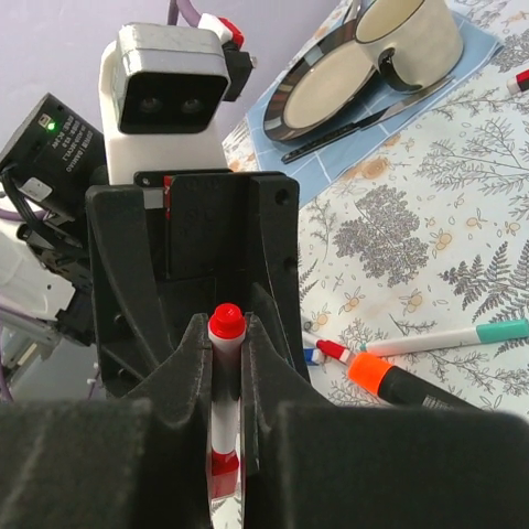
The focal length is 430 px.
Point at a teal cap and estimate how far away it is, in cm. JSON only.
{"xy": [514, 330], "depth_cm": 28.3}
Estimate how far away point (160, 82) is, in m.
0.165
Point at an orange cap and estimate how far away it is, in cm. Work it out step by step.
Location: (367, 369)
Endpoints: (360, 385), (376, 357)
Size in pixels = sqrt((376 - 360)^2 + (385 - 357)^2) = 32 px
True size ≈ 2.5 cm
Depth = focal length * true size / size in pixels = 430 * 2.5 / 32 = 33.6 cm
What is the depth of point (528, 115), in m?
0.369
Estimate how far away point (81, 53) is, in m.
0.734
